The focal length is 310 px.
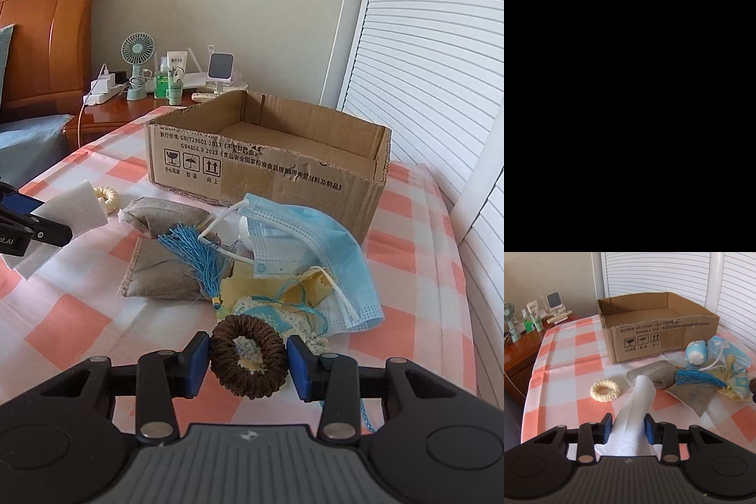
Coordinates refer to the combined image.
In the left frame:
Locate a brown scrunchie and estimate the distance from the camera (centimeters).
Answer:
(226, 371), 13.4 centimeters

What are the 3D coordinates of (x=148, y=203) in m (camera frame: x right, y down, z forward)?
(-0.103, -0.050, 0.296)

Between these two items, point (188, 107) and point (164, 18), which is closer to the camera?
point (188, 107)

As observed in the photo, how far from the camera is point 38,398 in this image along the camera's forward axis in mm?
60

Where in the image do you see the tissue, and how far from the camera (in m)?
(81,209), 0.221 m

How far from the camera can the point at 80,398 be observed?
2.58 inches

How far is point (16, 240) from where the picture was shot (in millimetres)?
150

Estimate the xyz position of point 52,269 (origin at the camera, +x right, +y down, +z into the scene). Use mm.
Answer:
(-180, 14, 239)

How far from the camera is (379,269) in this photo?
0.933 ft

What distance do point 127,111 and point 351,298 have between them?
758 millimetres

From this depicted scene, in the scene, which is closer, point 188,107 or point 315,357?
point 315,357

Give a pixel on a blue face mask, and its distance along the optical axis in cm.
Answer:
[314, 234], 22.8 cm

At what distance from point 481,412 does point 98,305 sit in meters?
0.243

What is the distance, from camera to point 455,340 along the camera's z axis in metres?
0.226

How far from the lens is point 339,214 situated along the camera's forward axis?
279 mm

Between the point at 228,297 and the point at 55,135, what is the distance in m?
0.750

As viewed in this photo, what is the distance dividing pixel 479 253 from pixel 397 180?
0.170m

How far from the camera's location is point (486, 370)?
0.304 m

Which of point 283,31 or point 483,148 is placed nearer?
point 483,148

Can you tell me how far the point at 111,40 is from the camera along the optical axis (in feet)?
2.654
